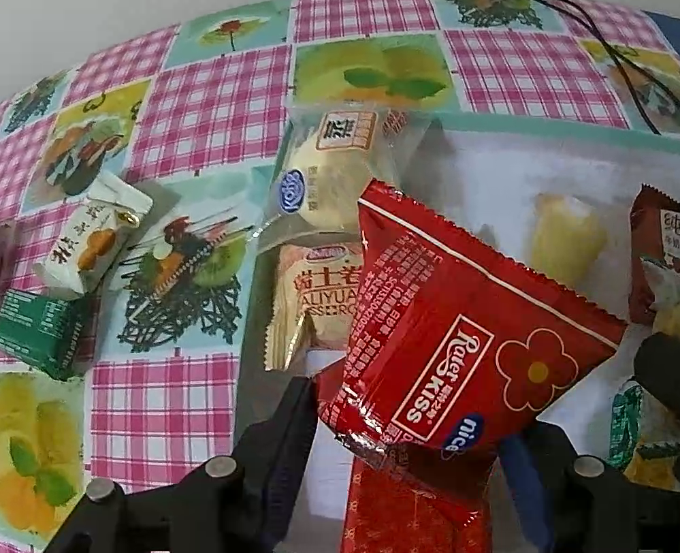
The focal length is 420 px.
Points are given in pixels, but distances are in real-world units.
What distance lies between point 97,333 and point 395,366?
21.3cm

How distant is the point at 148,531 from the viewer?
66mm

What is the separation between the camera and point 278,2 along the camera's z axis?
34.5 cm

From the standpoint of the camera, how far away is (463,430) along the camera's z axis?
8.2 centimetres

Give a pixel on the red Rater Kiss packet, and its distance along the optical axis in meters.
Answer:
(457, 351), 0.084 meters

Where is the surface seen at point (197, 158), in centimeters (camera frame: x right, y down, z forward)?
(-9.9, -8.0, 26.7)

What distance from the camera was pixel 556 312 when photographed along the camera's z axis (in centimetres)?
8.6

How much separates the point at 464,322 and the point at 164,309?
0.188 m

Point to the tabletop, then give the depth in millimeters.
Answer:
[164, 413], 198 millimeters

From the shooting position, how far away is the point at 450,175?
0.233 metres

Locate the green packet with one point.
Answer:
(38, 334)

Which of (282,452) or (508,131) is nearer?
(282,452)

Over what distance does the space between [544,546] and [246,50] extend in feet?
1.219

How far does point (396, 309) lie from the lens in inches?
3.56

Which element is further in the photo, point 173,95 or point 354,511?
point 173,95

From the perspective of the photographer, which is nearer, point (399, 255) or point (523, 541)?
point (399, 255)

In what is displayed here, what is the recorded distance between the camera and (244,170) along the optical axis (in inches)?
10.17

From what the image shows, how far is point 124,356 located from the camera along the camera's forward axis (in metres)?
0.216

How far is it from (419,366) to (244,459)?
4.2 centimetres

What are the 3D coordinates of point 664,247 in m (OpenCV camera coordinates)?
(0.167, -0.016, 0.170)
